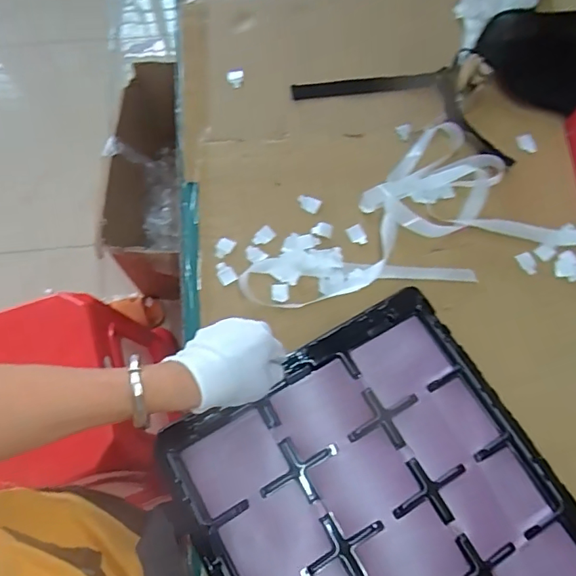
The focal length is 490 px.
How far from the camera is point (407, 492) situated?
47.4cm

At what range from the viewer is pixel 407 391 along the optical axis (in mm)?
514

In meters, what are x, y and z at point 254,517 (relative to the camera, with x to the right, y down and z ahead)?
(-0.032, 0.223, 0.473)

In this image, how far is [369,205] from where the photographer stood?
0.565 m

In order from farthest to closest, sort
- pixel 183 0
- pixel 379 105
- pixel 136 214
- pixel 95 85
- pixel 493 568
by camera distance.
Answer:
pixel 95 85 > pixel 136 214 > pixel 183 0 > pixel 379 105 > pixel 493 568

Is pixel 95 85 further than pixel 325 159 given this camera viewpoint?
Yes

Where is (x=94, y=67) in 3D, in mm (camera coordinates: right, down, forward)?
(-714, -813, 1798)

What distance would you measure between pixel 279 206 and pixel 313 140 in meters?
0.104

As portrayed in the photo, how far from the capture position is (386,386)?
516 mm

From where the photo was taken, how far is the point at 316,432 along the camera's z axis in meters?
0.498

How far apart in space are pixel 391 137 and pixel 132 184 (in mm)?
822

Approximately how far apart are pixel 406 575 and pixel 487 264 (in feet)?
1.101

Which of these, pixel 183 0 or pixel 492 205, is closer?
pixel 492 205

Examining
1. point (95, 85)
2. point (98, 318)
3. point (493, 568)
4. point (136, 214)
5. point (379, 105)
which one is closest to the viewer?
point (493, 568)

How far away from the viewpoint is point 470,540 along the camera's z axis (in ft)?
1.502

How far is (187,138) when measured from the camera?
24.88 inches

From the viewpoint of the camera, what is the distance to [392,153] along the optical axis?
2.014 ft

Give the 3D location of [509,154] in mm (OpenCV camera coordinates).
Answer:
(275, -166, 605)

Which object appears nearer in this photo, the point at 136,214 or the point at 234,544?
the point at 234,544

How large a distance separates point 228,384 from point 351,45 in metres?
0.481

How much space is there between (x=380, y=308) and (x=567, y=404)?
217 mm

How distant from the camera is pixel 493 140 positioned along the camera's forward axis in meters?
0.612

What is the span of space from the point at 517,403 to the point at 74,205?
1.388 m
